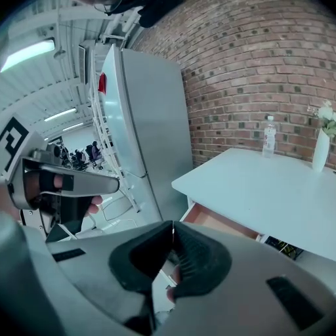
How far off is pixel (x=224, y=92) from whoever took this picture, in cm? 52.6
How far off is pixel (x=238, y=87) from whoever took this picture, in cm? 44.5
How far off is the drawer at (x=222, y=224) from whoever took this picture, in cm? 36.2
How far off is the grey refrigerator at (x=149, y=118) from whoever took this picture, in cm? 56.6
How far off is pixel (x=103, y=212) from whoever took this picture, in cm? 129.5
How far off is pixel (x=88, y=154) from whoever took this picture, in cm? 370.6
